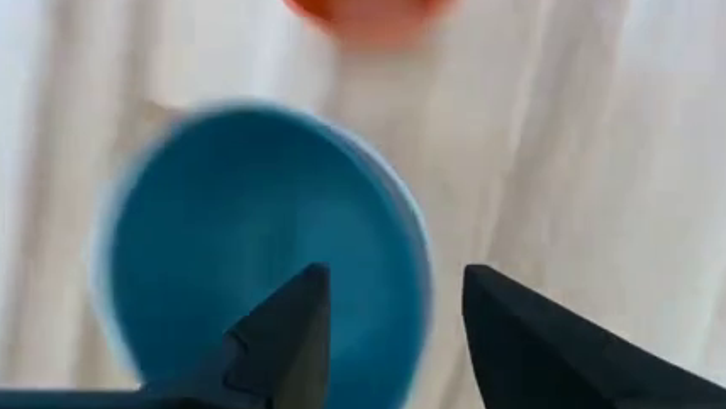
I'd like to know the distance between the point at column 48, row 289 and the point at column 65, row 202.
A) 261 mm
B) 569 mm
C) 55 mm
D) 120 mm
C
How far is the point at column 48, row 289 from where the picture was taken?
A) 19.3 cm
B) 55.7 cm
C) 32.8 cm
C
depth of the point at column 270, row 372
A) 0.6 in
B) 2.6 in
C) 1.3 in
B
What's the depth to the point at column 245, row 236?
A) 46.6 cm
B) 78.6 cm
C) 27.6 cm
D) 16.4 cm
C
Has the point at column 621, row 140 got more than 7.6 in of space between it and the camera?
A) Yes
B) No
A
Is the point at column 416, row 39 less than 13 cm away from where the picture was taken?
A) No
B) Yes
A
